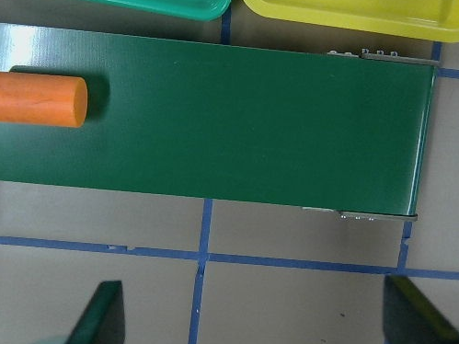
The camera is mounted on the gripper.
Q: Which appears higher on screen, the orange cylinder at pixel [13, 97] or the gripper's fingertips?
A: The orange cylinder at pixel [13, 97].
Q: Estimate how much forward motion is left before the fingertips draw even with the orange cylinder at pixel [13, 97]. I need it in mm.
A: Roughly 225 mm.
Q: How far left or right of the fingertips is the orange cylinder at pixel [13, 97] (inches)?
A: Left by 7.6 in.
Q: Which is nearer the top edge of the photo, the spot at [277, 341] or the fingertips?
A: The fingertips.
